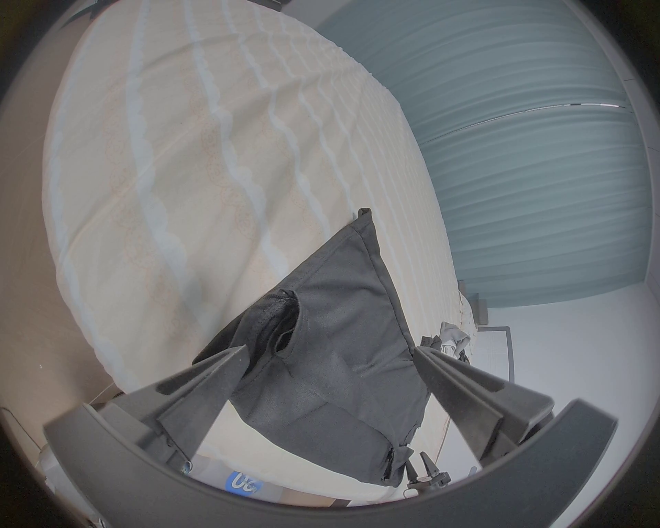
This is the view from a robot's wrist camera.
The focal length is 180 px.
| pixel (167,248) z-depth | 92 millimeters |
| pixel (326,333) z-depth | 176 millimeters |
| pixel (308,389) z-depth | 146 millimeters |
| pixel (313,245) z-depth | 191 millimeters |
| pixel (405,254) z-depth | 402 millimeters |
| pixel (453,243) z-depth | 1437 millimeters |
